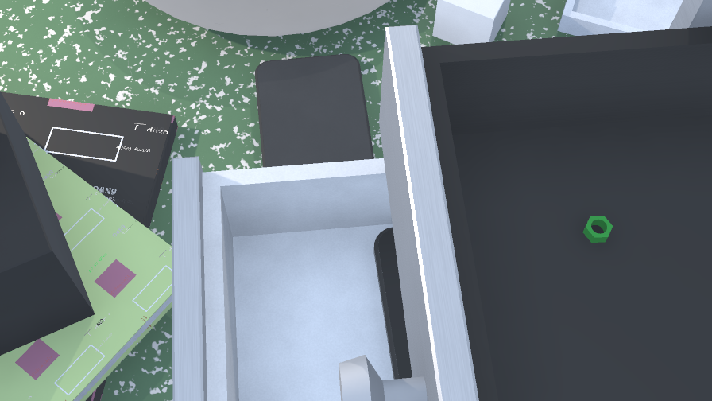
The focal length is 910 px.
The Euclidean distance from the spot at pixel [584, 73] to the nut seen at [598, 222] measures 60mm.
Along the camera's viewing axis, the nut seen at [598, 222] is 369mm out.
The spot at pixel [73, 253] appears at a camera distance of 526mm.
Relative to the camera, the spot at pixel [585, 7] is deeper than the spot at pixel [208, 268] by 257mm.
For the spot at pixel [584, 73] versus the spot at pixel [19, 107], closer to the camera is the spot at pixel [584, 73].
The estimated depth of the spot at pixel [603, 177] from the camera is 382mm.
